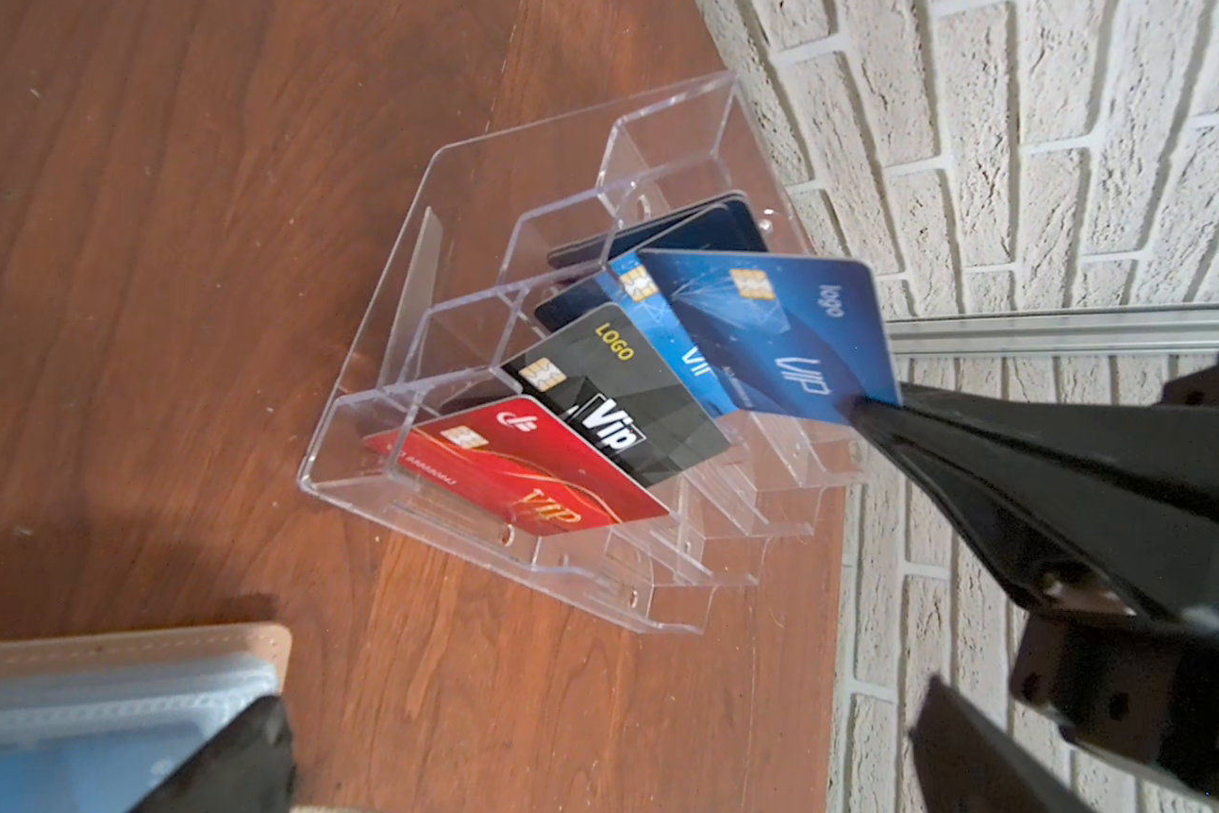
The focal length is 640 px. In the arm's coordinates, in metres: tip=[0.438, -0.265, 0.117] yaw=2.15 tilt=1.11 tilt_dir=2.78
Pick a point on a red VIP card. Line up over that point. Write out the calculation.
Red VIP card: pixel (530, 473)
Where the gripper would land: (240, 608)
Offset right in the image ≈ 0.066 m
Offset up in the image ≈ 0.025 m
Image right, in the arm's axes = (cos(yaw), sin(yaw)) = (cos(2.15), sin(2.15)) = (-0.547, 0.837)
Image up, in the arm's axes = (-sin(yaw), cos(yaw)) = (-0.837, -0.547)
Move = offset right × image right + offset up × image up = 0.066 × (-0.547, 0.837) + 0.025 × (-0.837, -0.547) = (-0.057, 0.042) m
Target = tip + move = (0.438, -0.265) + (-0.057, 0.042) = (0.381, -0.223) m
Distance to move = √((-0.057)² + 0.042²) = 0.071 m
Lined up before moving (within 0.02 m)? 0.071 ≥ 0.02, so no
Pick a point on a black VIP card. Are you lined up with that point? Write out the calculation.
Black VIP card: pixel (620, 407)
Where the gripper would land: (240, 608)
Offset right in the image ≈ 0.073 m
Offset up in the image ≈ 0.043 m
Image right, in the arm's axes = (cos(yaw), sin(yaw)) = (cos(2.15), sin(2.15)) = (-0.547, 0.837)
Image up, in the arm's axes = (-sin(yaw), cos(yaw)) = (-0.837, -0.547)
Move = offset right × image right + offset up × image up = 0.073 × (-0.547, 0.837) + 0.043 × (-0.837, -0.547) = (-0.076, 0.038) m
Target = tip + move = (0.438, -0.265) + (-0.076, 0.038) = (0.362, -0.227) m
Distance to move = √((-0.076)² + 0.038²) = 0.085 m
Lined up (within 0.02 m)? 0.085 ≥ 0.02, so no
